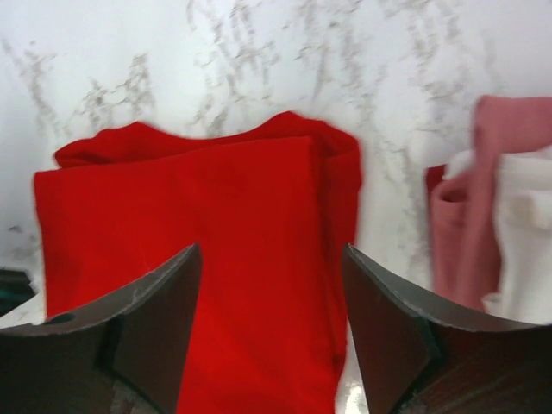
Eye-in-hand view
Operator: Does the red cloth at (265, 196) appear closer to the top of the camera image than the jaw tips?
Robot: Yes
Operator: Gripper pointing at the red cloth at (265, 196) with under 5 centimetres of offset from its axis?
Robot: Yes
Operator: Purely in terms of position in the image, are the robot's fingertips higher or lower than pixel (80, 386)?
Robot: Higher
